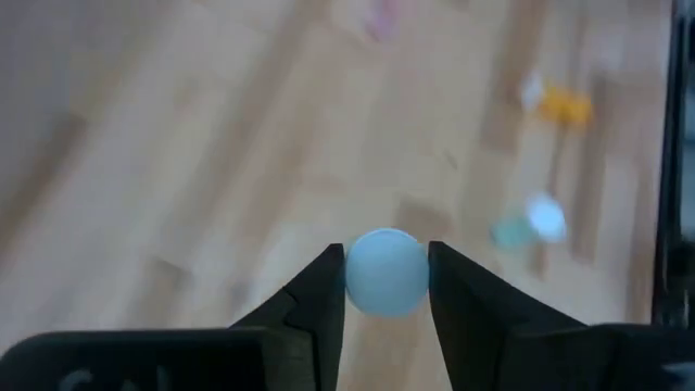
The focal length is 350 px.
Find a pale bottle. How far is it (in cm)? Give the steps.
Location: (384, 270)
Edge pixels: (387, 228), (387, 316)
Apparent span = 316 − 228 = 88 px
True span ≈ 2.5 cm
Distance from the camera = focal length × true span / apparent span = 350 × 2.5 / 88 = 9.9 cm
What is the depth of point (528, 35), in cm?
35.6
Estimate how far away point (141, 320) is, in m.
0.249
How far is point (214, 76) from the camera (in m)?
0.309
